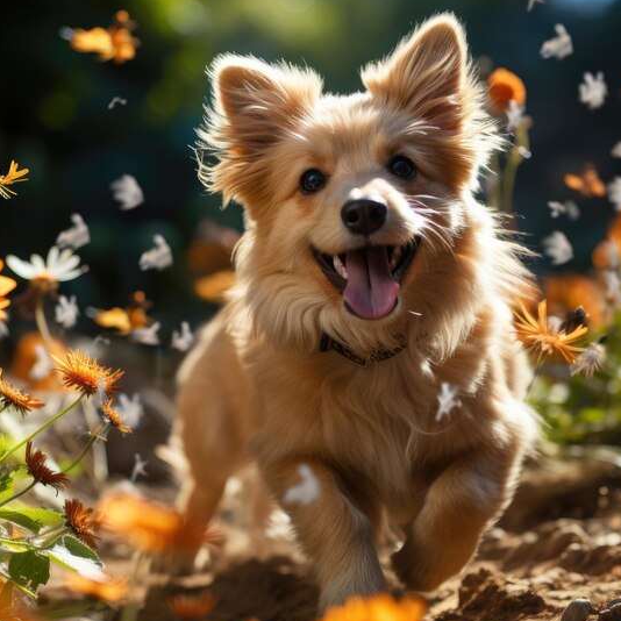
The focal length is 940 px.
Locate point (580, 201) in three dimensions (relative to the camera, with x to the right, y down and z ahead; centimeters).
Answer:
(362, -146, 1258)

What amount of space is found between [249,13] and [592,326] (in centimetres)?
1284

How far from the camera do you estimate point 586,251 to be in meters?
10.0

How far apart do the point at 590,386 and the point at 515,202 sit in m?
8.32

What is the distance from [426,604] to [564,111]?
12076mm

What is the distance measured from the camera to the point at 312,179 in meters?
3.56

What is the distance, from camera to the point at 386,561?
434 centimetres

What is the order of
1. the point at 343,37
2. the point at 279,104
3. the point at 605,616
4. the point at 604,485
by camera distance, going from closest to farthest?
1. the point at 605,616
2. the point at 279,104
3. the point at 604,485
4. the point at 343,37

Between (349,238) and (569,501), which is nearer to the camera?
(349,238)

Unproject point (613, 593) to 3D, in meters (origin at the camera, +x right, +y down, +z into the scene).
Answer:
(0.93, 0.87, 2.84)

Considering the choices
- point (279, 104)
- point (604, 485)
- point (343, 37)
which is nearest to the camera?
point (279, 104)

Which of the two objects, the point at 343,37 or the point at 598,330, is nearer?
the point at 598,330

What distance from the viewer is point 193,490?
16.2 ft

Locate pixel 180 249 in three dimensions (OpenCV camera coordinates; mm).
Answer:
(-1312, -617, 9552)

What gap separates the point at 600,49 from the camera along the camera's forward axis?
561 inches

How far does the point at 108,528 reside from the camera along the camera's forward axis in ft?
7.66

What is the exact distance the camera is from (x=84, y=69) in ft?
29.2

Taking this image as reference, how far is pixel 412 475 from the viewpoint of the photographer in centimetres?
335

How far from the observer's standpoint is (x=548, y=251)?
3641 millimetres

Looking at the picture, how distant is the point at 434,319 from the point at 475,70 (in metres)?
1.12

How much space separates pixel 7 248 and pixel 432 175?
5.87m

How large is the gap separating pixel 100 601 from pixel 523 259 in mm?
2450

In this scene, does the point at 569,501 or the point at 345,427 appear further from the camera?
the point at 569,501
